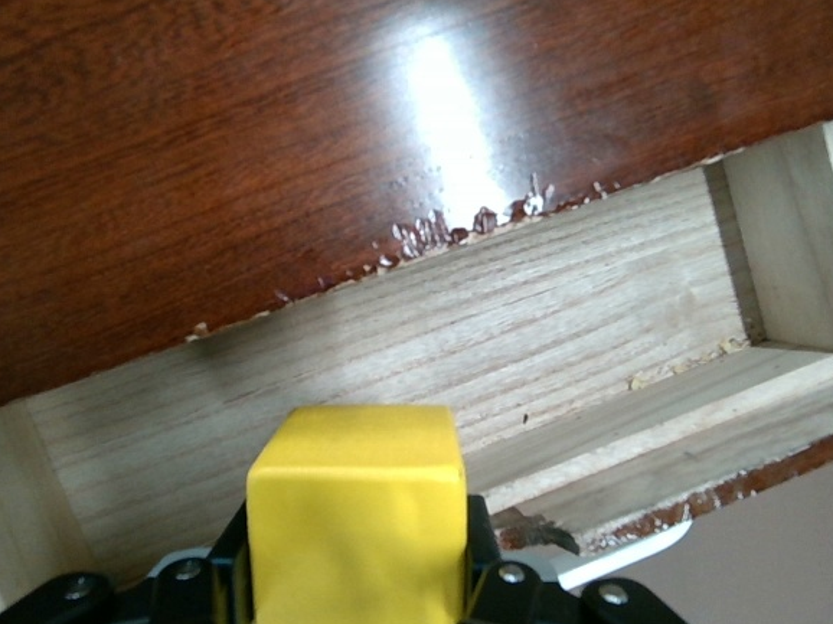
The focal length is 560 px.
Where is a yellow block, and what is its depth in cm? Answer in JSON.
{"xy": [355, 486], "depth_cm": 12.5}
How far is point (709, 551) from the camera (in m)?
0.383
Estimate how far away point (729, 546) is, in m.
0.385
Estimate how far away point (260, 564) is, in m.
0.128
